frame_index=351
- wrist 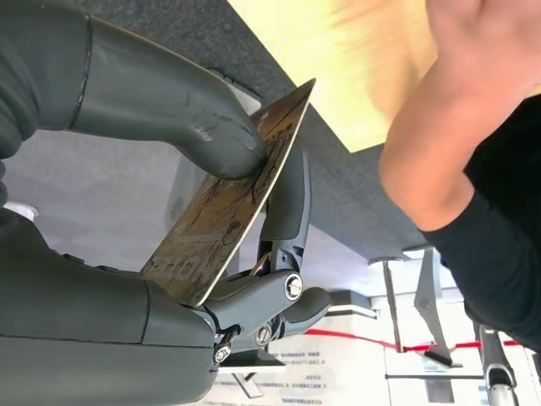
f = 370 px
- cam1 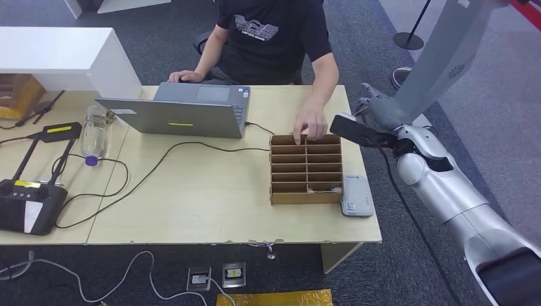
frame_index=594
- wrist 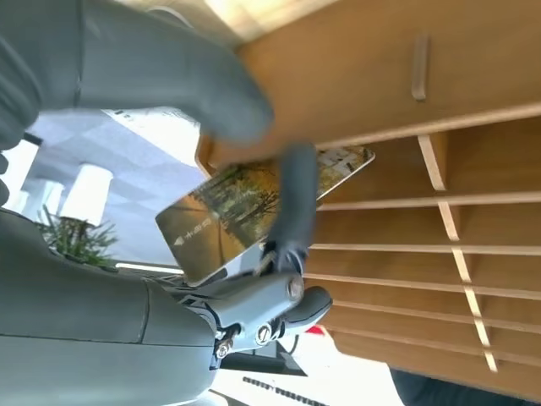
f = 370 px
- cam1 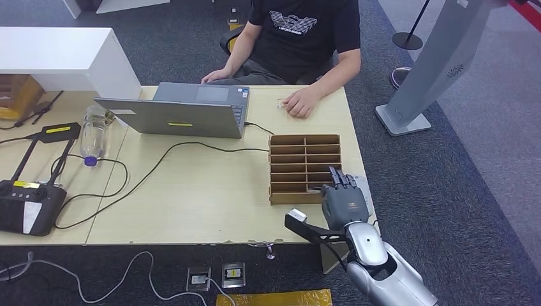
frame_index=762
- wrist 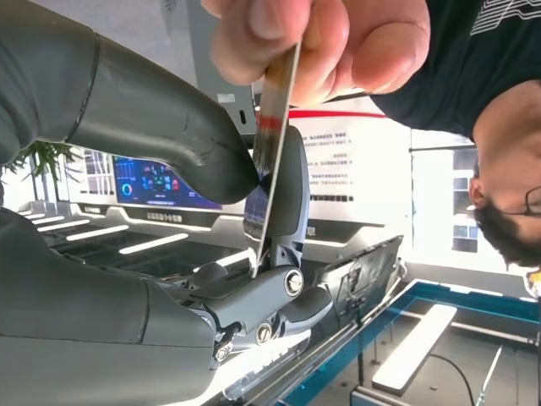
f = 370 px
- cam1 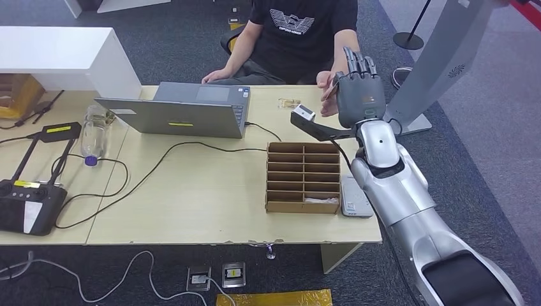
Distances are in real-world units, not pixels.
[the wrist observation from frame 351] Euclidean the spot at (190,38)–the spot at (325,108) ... 982 mm.
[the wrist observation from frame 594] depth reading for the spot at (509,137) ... 123 mm.
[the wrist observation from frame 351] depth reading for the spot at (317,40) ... 347 mm.
